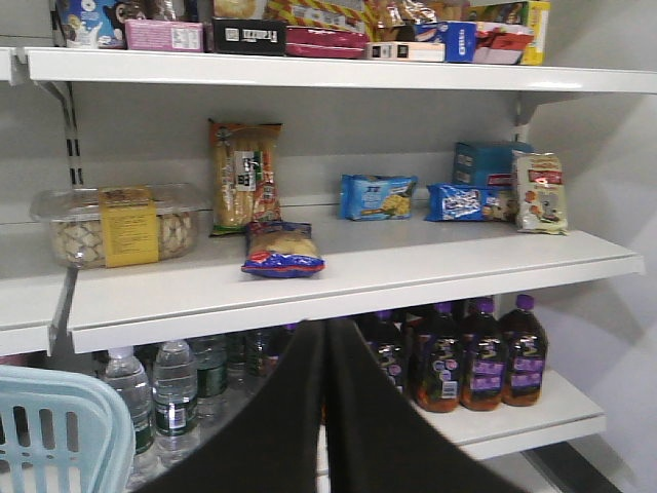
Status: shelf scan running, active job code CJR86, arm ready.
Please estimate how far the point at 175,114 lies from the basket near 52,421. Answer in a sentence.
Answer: As the crow flies, the point at 175,114 to the basket near 52,421 is 64.1 centimeters.
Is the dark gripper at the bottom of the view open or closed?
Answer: Closed
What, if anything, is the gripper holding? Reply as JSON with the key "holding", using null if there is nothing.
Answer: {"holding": null}
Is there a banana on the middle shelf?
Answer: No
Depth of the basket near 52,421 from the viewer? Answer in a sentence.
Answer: The camera is separated from the basket near 52,421 by 36.0 centimeters.
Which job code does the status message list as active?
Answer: CJR86
